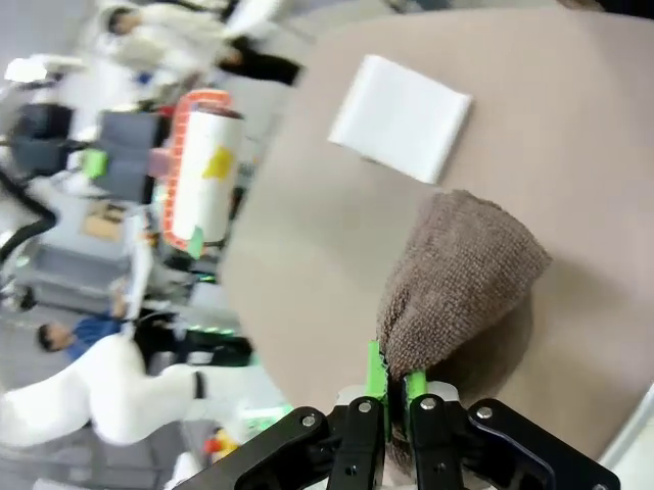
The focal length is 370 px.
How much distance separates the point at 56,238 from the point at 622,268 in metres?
4.859

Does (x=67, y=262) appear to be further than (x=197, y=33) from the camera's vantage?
Yes

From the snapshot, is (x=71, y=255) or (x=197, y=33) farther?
(x=71, y=255)

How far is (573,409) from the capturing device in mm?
212

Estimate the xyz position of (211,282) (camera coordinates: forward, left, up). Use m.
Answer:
(2.090, 0.639, -0.150)

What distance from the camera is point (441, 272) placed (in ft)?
0.409

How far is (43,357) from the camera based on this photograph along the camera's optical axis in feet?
9.419

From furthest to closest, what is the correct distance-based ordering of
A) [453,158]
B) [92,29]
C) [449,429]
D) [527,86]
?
[92,29] > [453,158] > [527,86] > [449,429]

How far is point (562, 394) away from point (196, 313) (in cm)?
215.8

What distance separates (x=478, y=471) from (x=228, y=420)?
681mm

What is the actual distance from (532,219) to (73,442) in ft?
11.779

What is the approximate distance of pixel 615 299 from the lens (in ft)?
0.675

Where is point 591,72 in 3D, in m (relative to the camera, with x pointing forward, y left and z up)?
(0.239, -0.238, 0.162)

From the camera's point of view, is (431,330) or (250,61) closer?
(431,330)

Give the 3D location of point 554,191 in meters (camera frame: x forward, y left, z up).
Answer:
(0.263, -0.191, 0.053)

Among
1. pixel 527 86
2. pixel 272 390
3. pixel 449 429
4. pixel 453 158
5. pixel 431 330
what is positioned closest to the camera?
pixel 449 429

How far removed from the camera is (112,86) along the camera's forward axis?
13.104 feet

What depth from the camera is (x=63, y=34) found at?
288.5 cm

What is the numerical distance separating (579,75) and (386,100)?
7.72 inches

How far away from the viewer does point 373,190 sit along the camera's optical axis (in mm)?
447

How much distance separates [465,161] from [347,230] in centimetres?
17.8

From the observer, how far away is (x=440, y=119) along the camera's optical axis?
354 mm

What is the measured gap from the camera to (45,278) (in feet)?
12.095
